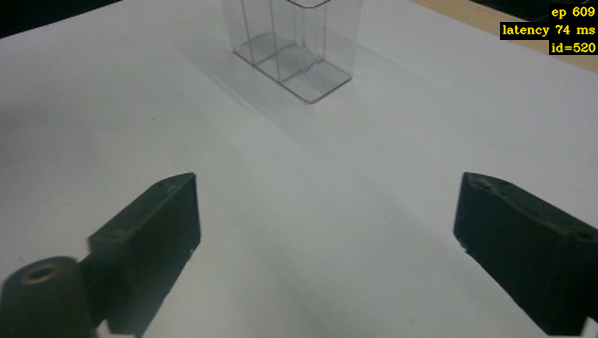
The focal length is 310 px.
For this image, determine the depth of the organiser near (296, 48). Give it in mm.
240

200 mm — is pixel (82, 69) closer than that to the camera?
No.

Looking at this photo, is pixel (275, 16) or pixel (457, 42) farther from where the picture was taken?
pixel (457, 42)

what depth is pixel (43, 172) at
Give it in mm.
239

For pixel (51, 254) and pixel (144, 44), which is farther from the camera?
pixel (144, 44)

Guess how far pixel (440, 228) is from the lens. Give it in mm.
195

